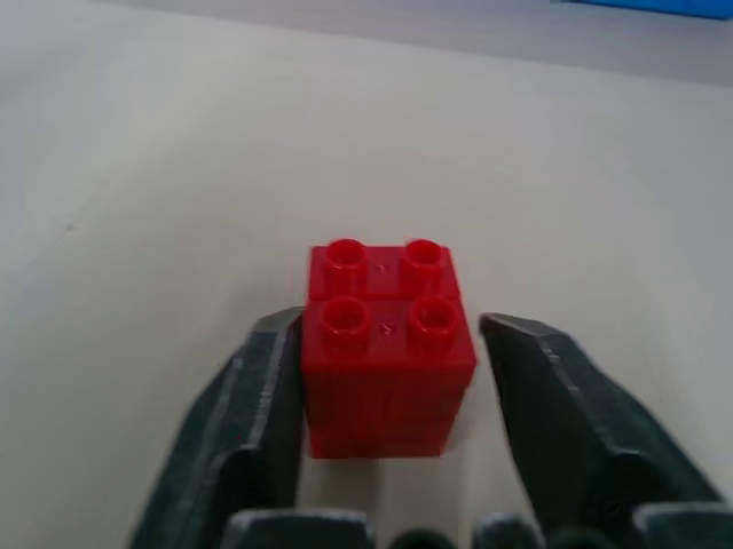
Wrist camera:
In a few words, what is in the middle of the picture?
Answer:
A red studded toy brick block
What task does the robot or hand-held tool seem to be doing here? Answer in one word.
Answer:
Grasping
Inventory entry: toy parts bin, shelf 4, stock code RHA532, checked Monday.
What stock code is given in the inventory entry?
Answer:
The stock code is RHA532.
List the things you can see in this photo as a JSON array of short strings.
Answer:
["red toy brick block with studs", "dark gripper fingers", "off-white surface", "blue object at the edge"]
Can you tell if point <369, 294> is closer to the camera than point <52, 264>?
Answer:
Yes.
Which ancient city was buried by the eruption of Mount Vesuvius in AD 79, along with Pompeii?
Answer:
Herculaneum
